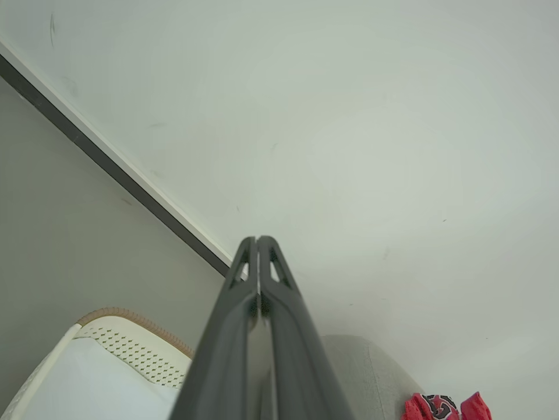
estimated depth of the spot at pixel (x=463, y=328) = 95.5cm
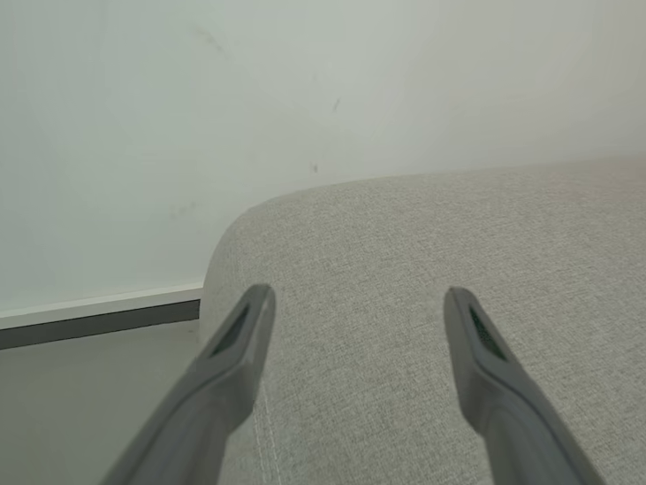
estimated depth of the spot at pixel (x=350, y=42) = 57.1cm
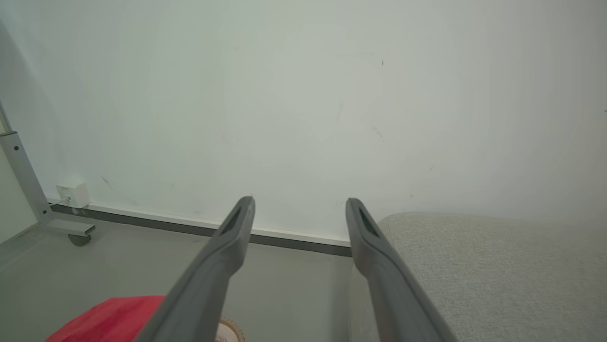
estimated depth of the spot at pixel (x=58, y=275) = 65.5cm
